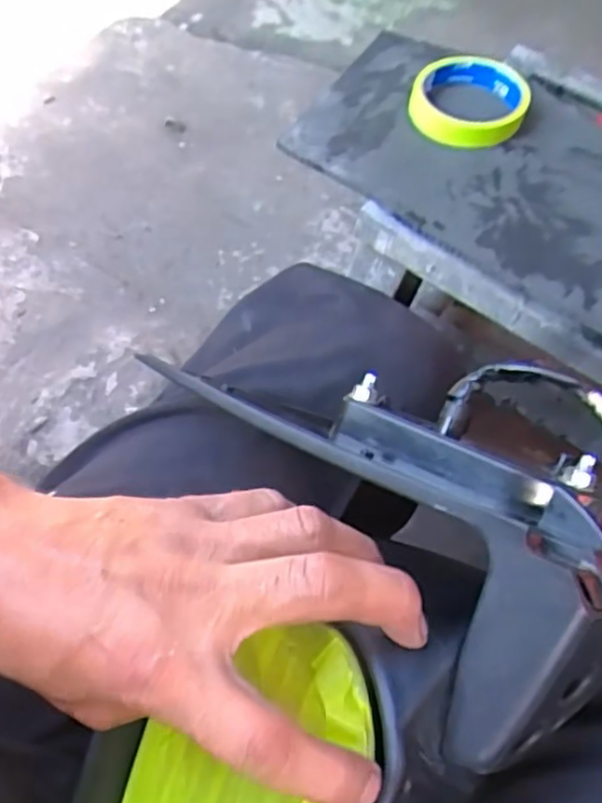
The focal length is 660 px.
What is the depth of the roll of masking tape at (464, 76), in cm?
53.5
